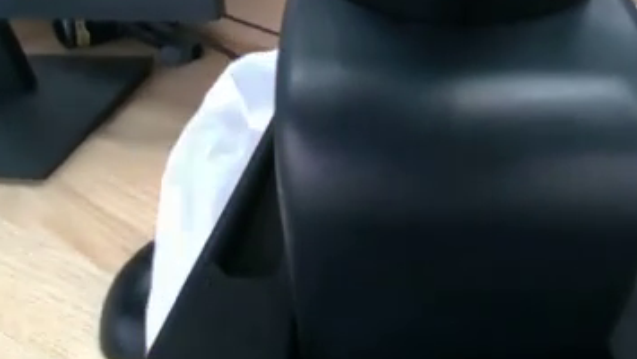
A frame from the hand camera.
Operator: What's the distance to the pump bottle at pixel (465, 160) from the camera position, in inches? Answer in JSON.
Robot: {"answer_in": 2.1}
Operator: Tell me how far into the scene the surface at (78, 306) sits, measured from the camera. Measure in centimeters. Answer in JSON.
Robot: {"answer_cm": 37.2}
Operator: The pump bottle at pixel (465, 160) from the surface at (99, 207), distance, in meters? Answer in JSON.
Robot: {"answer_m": 0.426}
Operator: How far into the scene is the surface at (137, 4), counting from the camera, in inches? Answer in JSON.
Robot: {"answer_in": 17.0}
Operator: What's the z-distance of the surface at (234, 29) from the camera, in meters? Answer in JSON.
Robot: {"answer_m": 0.610}
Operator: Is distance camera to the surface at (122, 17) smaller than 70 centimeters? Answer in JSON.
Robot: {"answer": true}
